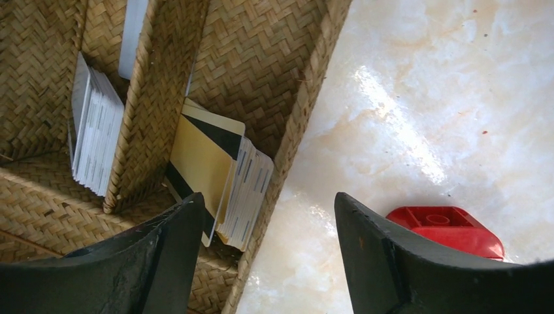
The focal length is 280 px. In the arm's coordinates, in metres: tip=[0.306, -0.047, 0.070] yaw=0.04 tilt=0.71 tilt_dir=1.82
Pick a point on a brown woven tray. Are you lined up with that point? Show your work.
Brown woven tray: at (259, 44)
Where the gripper would land if lowered vertically: (269, 198)
Offset right in the image ≈ -0.017 m
Offset up in the image ≈ 0.089 m
Image right, in the arm's axes = (cos(yaw), sin(yaw)) = (cos(0.04), sin(0.04)) = (0.999, 0.040)
Image up, in the arm's axes = (-sin(yaw), cos(yaw)) = (-0.040, 0.999)
Move = offset right * image right + offset up * image up = -0.017 * (0.999, 0.040) + 0.089 * (-0.040, 0.999) = (-0.021, 0.088) m
Target = tip + move = (0.306, -0.047) + (-0.021, 0.088) = (0.285, 0.041) m
Distance to move = sqrt((-0.021)^2 + 0.088^2) = 0.090 m
Lined up (within 0.02 m)? 0.090 >= 0.02, so no
